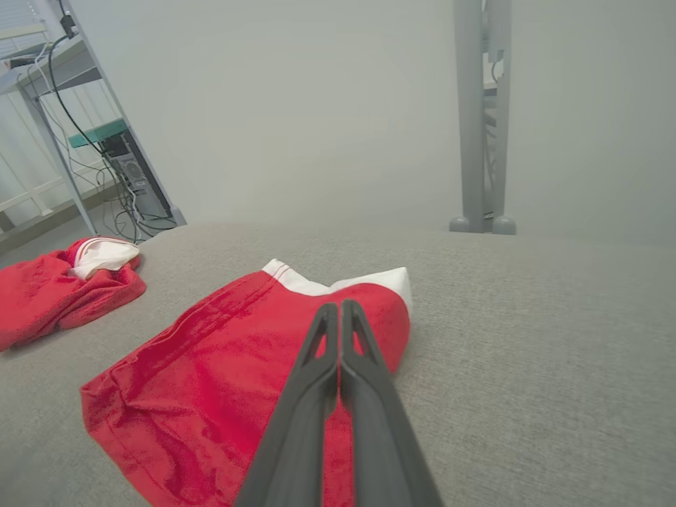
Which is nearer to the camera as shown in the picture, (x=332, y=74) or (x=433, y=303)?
(x=433, y=303)

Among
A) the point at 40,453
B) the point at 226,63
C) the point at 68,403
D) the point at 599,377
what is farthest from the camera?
the point at 226,63

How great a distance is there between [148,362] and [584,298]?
0.980 feet

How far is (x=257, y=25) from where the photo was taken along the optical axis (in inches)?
26.29

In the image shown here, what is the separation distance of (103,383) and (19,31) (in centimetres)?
284.2

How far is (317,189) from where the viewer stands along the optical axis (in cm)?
80.9

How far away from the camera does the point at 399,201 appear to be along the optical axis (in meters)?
0.71

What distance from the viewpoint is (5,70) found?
1.30 meters

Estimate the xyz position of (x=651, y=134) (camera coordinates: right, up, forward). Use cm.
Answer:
(41.5, 15.9, 46.2)

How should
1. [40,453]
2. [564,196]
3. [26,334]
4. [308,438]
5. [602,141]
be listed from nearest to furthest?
[308,438] < [40,453] < [26,334] < [602,141] < [564,196]

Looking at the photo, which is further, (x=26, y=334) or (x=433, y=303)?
(x=26, y=334)

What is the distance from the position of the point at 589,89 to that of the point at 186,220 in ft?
3.66

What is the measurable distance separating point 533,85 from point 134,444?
61.1 centimetres

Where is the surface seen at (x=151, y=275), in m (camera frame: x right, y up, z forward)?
(-0.247, -0.030, 0.453)

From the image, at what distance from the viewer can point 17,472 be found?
0.774ft

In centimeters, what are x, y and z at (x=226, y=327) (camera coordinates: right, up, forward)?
(-7.5, -5.0, 22.8)

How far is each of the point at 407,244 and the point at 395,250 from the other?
18 mm

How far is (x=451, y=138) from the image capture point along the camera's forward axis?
599mm

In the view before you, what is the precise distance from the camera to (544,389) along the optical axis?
0.19 meters

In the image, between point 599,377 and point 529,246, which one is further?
point 529,246

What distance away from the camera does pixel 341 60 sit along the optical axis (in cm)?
62.2

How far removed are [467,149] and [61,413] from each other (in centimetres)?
63.3

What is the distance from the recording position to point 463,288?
0.944ft
